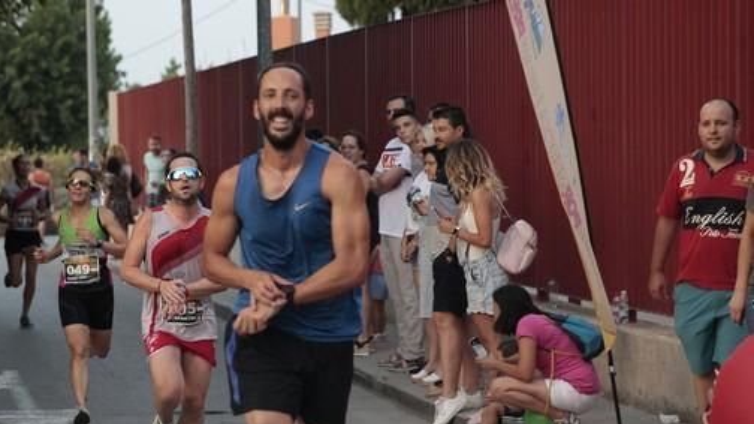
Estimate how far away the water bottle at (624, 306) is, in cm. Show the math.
Endpoints: (622, 289), (626, 323)
Physical span ≈ 24.2 cm
Span in the image = √((626 - 622)² + (323 - 289)²) = 34 px
Focal length ≈ 2040 px
Distance from the camera = focal length × physical span / span in the image = 2040 × 24.2 / 34 = 1452.0 cm
